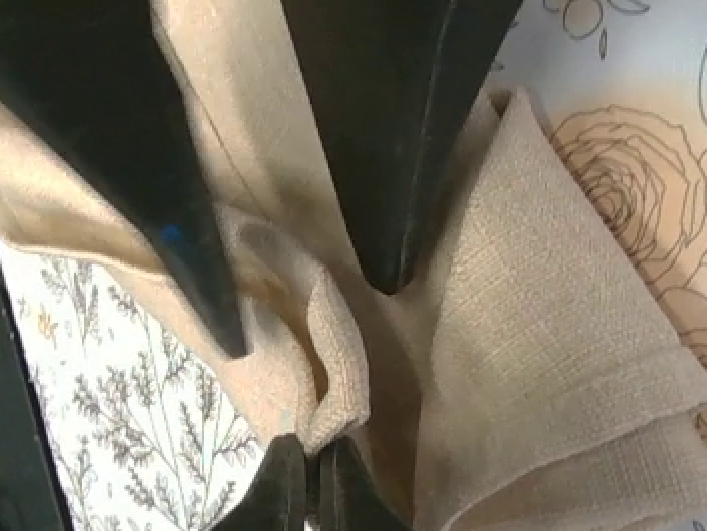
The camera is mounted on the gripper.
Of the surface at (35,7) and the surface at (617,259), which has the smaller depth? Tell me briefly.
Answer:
the surface at (35,7)
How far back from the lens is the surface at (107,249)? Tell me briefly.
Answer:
Somewhere near 19.7 centimeters.
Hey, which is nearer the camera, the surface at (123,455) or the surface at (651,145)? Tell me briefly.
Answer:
The surface at (651,145) is nearer the lens.
